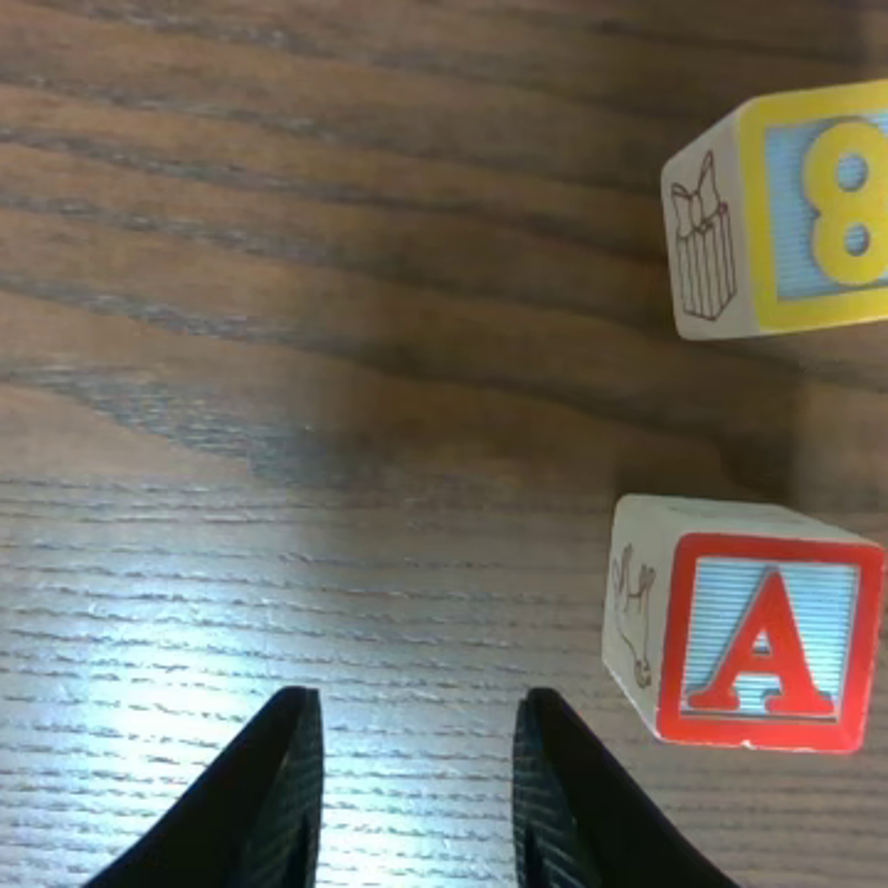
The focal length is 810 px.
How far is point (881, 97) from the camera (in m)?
0.101
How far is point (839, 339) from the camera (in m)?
0.134
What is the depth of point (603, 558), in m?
0.137
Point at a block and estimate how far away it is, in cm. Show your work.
Pixel: (817, 186)
Endpoints: (805, 93), (830, 326)
Span in pixels = √((830 − 805)² + (326 − 93)²) = 234 px
True span ≈ 3.0 cm
Depth = focal length × true span / span in pixels = 810 × 3.0 / 234 = 10.4 cm
